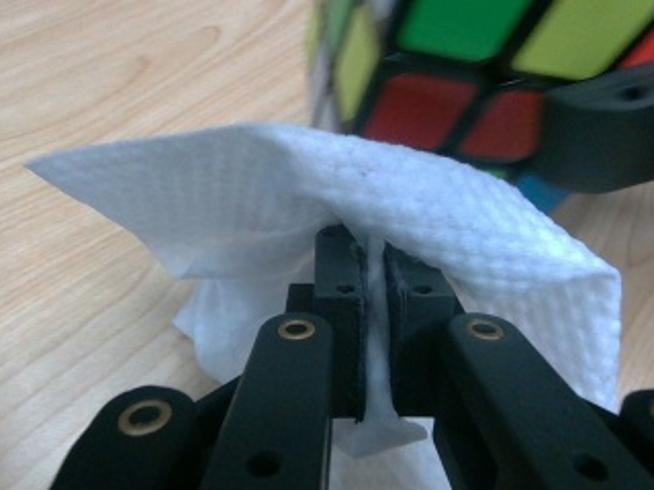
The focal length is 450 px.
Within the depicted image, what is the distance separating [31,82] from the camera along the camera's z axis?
193mm

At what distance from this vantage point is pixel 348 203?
0.09 m

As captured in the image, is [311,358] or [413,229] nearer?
[311,358]

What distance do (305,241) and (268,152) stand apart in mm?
26

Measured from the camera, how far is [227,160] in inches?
3.45

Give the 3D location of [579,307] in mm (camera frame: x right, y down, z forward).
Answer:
(48, 12, 85)

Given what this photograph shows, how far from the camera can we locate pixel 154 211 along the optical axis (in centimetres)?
9.9

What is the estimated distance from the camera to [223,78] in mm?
210

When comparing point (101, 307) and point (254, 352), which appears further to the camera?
point (101, 307)

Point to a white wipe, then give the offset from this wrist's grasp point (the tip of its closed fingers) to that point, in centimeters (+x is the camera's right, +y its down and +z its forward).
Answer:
[370, 205], offset (0.0, -1.5, -2.8)

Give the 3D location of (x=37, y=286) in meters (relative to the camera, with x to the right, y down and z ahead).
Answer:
(-0.097, 0.014, 0.146)

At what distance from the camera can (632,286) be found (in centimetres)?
17.7

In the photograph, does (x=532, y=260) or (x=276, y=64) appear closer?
(x=532, y=260)

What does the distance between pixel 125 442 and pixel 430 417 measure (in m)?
0.05

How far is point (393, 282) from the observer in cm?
8.3

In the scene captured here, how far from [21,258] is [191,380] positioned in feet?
0.25

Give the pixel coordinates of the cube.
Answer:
(462, 70)

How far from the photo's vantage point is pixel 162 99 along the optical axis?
19.8 centimetres
